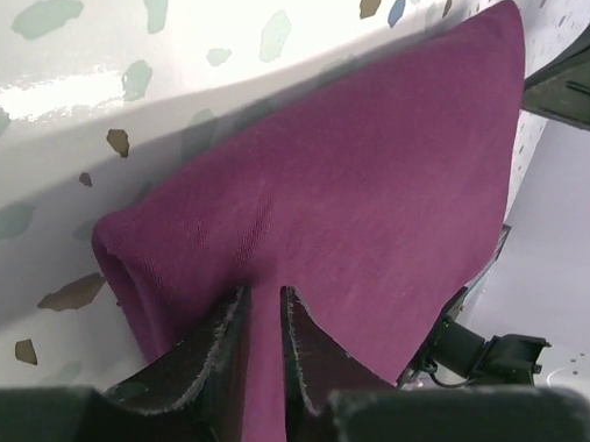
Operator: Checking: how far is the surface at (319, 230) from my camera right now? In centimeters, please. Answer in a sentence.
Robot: That's 16.7 cm.
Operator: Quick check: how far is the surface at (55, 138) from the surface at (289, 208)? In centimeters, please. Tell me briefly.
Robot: Close to 7.2 cm.
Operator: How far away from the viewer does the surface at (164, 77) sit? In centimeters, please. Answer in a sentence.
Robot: Its depth is about 13.3 cm.
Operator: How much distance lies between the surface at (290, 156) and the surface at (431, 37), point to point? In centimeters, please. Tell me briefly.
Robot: Roughly 15.9 cm in a straight line.
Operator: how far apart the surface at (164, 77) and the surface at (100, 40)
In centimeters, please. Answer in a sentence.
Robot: That's roughly 2.3 cm.
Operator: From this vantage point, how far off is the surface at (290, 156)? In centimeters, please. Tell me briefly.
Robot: About 15.2 cm from the camera.
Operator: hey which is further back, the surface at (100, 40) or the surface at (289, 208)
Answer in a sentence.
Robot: That would be the surface at (289, 208).
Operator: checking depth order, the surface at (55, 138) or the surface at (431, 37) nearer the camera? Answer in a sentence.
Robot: The surface at (55, 138) is closest.
